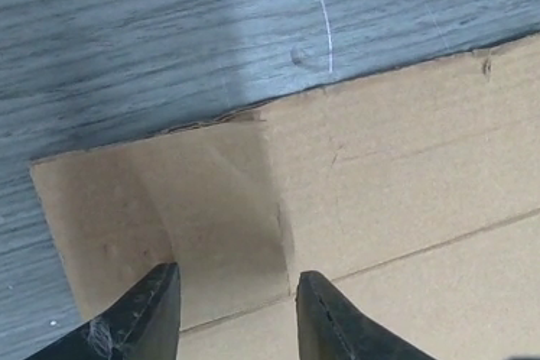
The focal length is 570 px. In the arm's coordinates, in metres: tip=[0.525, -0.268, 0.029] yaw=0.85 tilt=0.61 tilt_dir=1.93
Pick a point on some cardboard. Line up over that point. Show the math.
Cardboard: at (347, 178)
Where the gripper would land: (222, 256)
Offset right in the picture: about 0.036 m
Offset up in the picture: about 0.020 m
Picture right, in the arm's axes = (cos(yaw), sin(yaw)) = (cos(0.85), sin(0.85)) = (0.660, 0.751)
Picture up, in the arm's axes = (-sin(yaw), cos(yaw)) = (-0.751, 0.660)
Move = offset right * picture right + offset up * picture up = 0.036 * (0.660, 0.751) + 0.020 * (-0.751, 0.660) = (0.009, 0.040) m
Target = tip + move = (0.525, -0.268) + (0.009, 0.040) = (0.534, -0.228) m
Length of the move = sqrt(0.009^2 + 0.040^2) = 0.041 m
Lined up to begin with (within 0.02 m)? 0.041 >= 0.02, so no
